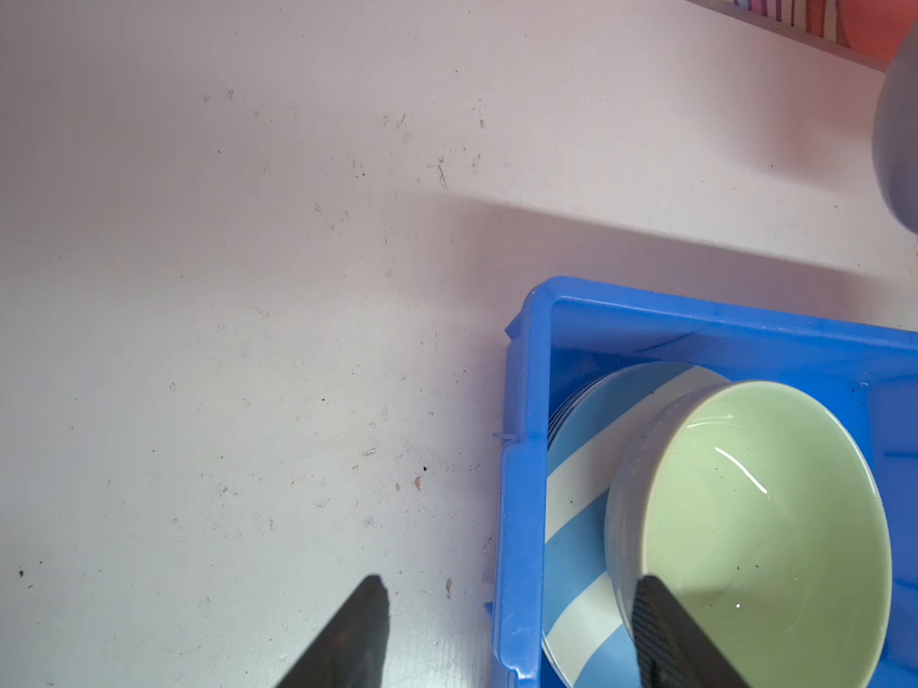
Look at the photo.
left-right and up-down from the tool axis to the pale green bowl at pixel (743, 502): 14.7 centimetres to the right, then 11.0 centimetres down
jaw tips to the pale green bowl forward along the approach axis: 14.2 centimetres
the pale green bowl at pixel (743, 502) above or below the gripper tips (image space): Above
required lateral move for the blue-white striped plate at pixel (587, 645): Right
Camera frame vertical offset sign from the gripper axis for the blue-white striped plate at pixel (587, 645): Down
